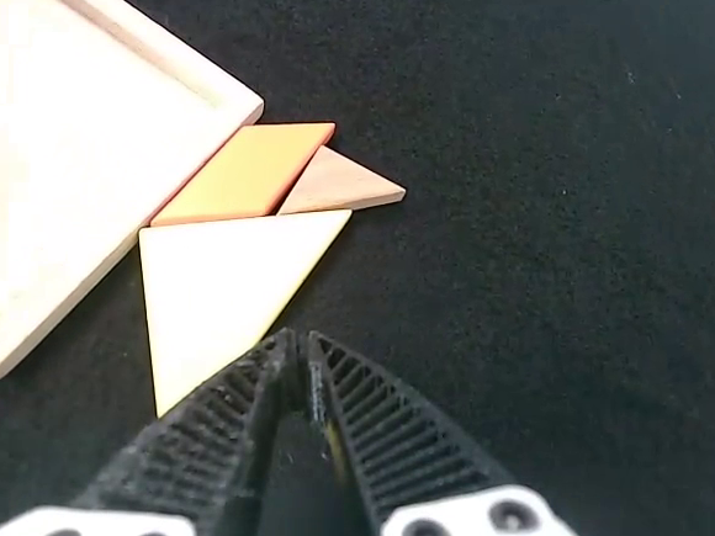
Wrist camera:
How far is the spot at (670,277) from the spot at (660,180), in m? ~0.045 metres
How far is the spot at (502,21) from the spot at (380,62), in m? ~0.068 metres
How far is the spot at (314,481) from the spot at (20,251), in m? ~0.107 metres
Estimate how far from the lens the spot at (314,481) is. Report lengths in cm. ~16.2 centimetres
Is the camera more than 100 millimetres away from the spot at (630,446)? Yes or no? yes
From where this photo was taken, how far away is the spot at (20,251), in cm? ~15.8 centimetres
